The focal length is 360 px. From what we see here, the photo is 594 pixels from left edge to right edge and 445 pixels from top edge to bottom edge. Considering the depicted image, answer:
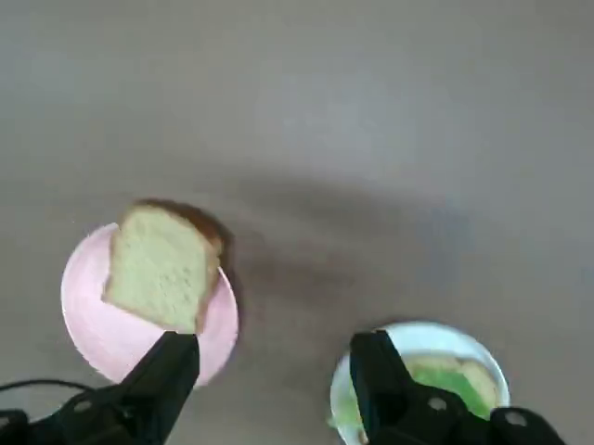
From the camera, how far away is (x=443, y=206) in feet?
1.18

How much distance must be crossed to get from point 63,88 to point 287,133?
243mm

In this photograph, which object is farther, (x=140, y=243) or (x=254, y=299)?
(x=254, y=299)

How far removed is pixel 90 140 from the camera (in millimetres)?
383

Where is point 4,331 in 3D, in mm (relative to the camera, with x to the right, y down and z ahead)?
(-365, 130, 440)

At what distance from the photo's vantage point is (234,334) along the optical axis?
1.254ft

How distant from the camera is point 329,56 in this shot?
13.55 inches

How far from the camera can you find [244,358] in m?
0.41

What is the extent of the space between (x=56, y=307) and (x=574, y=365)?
23.08 inches

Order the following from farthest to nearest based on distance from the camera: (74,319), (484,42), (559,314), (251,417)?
(251,417) → (74,319) → (559,314) → (484,42)

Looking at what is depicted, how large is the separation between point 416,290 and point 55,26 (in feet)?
1.52

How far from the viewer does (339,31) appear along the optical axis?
0.34 meters

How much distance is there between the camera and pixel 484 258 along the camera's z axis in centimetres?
36.5

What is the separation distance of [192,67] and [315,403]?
0.39 meters

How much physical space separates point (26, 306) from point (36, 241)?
0.09 m

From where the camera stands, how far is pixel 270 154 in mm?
368

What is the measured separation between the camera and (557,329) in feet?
1.22

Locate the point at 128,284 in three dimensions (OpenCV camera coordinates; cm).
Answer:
(-17.9, 6.1, 37.4)

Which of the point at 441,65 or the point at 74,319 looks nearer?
the point at 441,65

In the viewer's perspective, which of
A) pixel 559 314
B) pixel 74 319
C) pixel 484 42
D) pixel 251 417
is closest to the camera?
pixel 484 42

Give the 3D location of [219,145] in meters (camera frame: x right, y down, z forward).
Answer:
(-0.083, -0.084, 0.371)

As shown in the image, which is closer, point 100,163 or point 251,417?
point 100,163

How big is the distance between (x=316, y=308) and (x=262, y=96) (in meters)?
0.23
